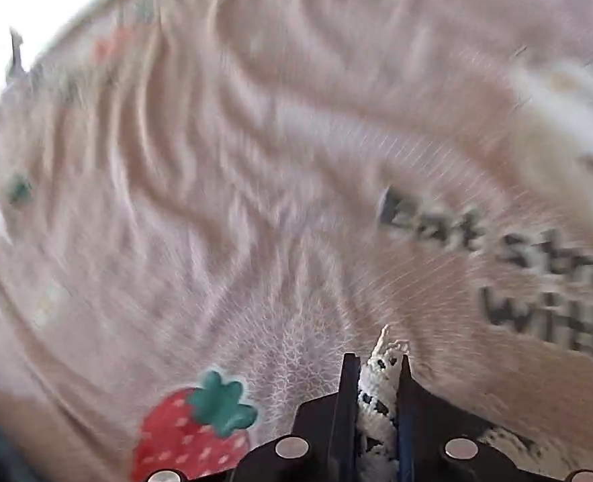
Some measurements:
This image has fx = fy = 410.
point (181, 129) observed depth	29 cm
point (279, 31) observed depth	33 cm
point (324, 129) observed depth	24 cm
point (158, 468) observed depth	16 cm
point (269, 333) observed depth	18 cm
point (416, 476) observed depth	7 cm
